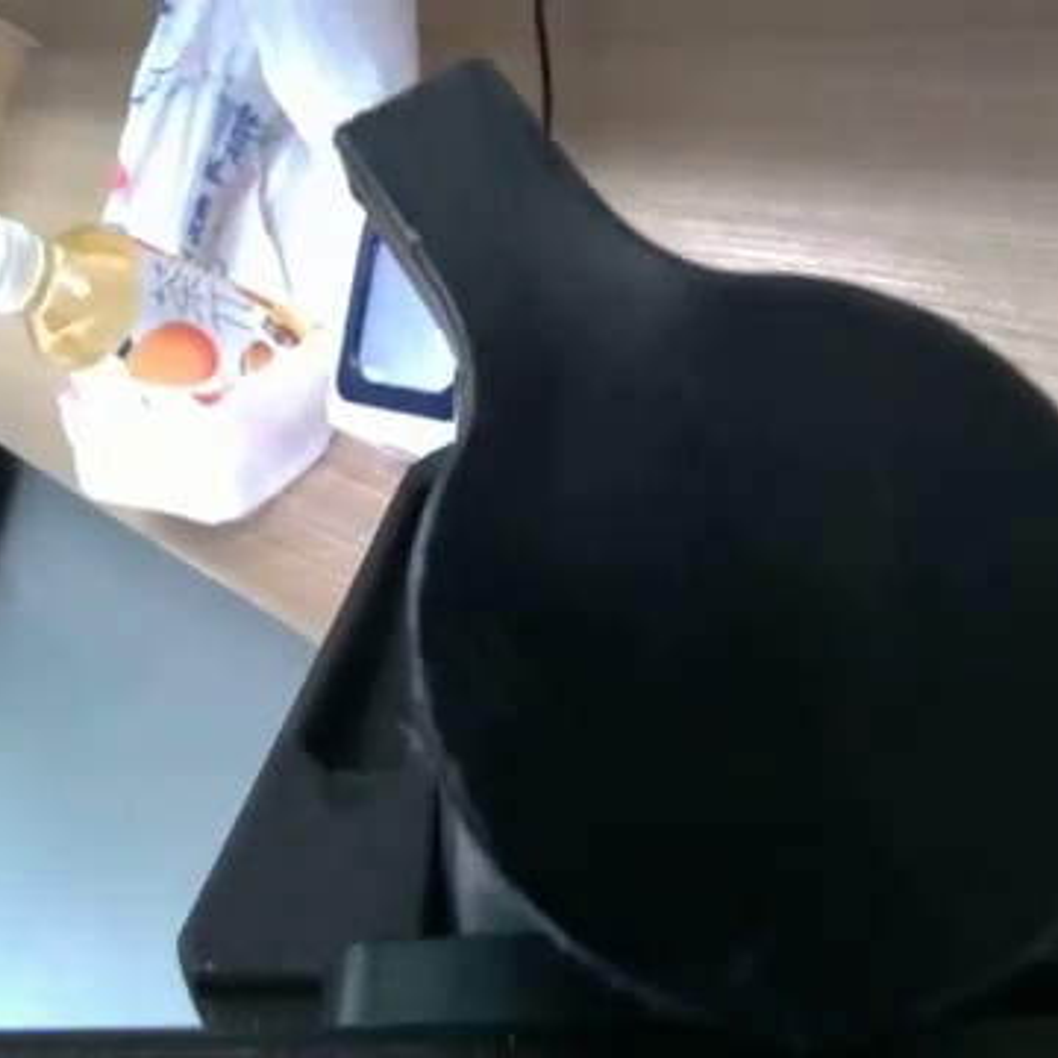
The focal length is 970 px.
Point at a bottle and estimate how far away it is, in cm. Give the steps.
Pixel: (113, 298)
Endpoints: (99, 364), (150, 248)
Span in pixels = sqrt((150 - 99)^2 + (364 - 248)^2) = 127 px
Actual span: about 5.8 cm
Depth = focal length * actual span / span in pixels = 970 * 5.8 / 127 = 44.3 cm
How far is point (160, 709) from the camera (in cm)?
171.8
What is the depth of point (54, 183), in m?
0.777
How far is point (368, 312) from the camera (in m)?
0.421
